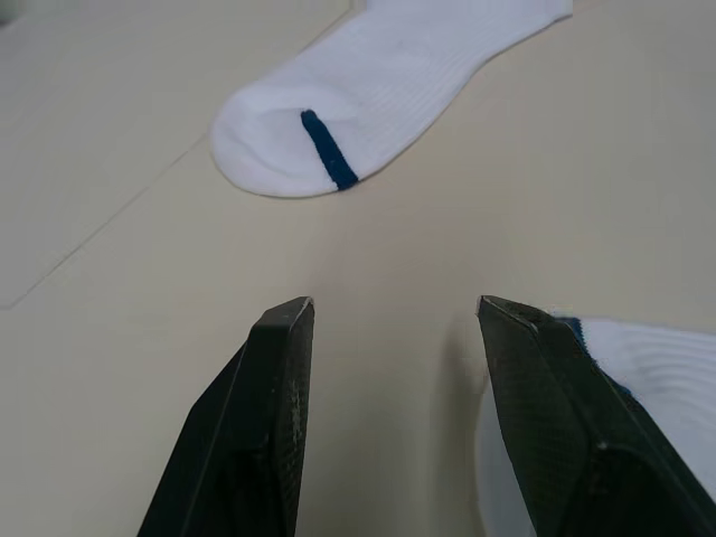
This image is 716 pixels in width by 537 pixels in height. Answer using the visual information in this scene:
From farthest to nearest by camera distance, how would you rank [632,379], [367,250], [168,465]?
[367,250] > [632,379] > [168,465]

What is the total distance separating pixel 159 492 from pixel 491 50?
221mm

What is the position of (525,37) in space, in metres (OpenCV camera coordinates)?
(0.082, -0.112, 0.215)

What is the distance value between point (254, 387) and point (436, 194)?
4.35 inches

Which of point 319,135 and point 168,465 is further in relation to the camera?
point 319,135

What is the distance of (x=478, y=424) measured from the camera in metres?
0.11

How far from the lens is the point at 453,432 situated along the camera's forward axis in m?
0.10

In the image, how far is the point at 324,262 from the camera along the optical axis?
0.462 feet

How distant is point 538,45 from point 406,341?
0.17 m

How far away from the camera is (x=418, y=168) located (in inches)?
6.49

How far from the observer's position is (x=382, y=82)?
19.9 cm

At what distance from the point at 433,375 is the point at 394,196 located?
0.226 feet

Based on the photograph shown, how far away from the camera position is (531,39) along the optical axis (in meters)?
0.21

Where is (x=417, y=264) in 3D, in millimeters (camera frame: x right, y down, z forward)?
(19, -1, 137)

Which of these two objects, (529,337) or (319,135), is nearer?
(529,337)

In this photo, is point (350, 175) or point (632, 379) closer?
point (632, 379)

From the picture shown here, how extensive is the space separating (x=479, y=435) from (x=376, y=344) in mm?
34

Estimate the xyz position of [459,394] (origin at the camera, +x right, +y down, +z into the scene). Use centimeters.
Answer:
(2.5, 3.2, 11.0)

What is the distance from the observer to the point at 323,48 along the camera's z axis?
22.1 centimetres

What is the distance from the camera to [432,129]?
0.18 m

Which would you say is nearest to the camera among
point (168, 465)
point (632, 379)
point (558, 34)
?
point (168, 465)

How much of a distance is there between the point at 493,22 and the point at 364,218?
0.15 m

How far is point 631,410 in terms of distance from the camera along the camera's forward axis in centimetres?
6.0
